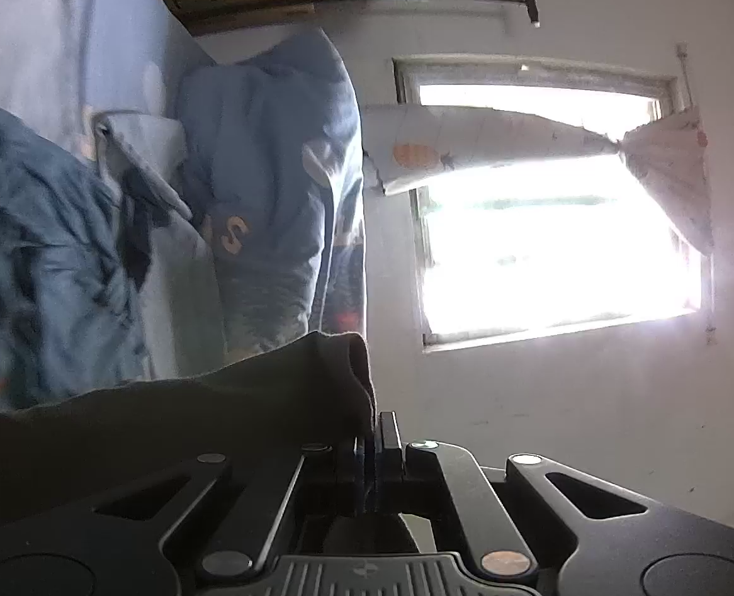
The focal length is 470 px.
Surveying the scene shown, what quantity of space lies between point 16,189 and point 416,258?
120.3cm

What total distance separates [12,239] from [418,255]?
1.238 meters

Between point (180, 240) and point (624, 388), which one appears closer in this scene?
point (180, 240)

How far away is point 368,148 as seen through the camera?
122.8cm

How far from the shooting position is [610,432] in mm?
1507

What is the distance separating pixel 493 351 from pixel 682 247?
0.882 metres

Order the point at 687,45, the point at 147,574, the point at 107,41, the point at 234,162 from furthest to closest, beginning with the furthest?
the point at 687,45
the point at 234,162
the point at 107,41
the point at 147,574

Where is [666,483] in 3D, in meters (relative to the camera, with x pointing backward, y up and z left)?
(-1.556, -0.754, -1.247)

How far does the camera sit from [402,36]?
1.307m

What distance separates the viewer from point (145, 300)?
1.760 ft

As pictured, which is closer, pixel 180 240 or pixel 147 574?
pixel 147 574

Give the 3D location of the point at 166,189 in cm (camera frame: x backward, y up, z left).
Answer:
(-54.0, 13.6, 24.9)

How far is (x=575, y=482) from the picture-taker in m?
0.084

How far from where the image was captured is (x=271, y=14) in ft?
3.761

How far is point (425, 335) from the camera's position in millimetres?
1459

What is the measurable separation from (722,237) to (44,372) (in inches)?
78.38

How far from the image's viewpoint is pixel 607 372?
1.483 meters

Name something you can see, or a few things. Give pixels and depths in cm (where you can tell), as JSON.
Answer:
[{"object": "bright window", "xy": [554, 224]}, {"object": "tied curtain", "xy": [530, 142], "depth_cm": 129.5}, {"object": "teal garment", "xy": [7, 236], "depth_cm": 25.3}, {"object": "grey garment", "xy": [163, 420]}]
